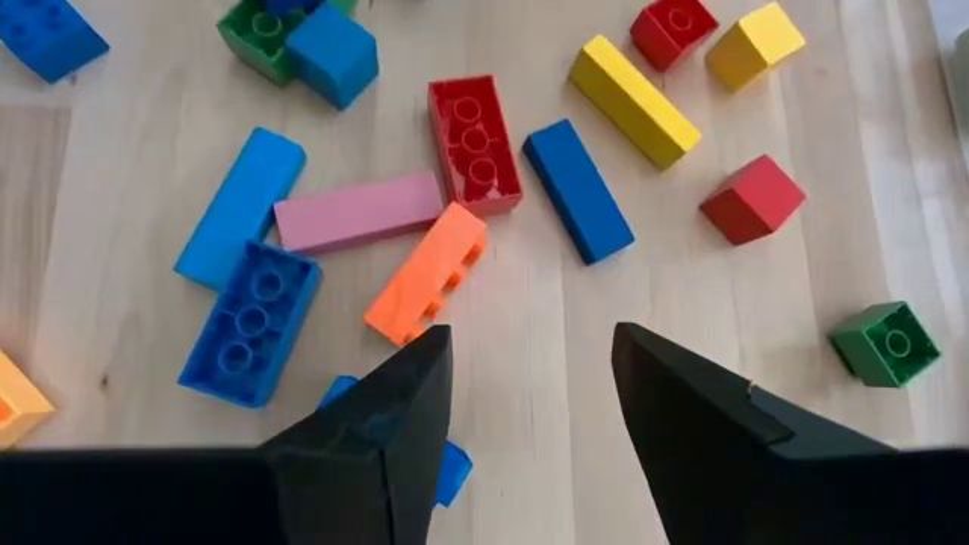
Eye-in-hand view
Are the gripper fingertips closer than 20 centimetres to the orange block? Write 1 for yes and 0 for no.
1

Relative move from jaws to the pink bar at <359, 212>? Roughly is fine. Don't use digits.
Seven centimetres left; zero centimetres up; twelve centimetres forward.

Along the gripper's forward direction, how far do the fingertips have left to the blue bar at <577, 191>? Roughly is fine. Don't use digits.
Fifteen centimetres.

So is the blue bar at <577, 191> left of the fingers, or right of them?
Right.

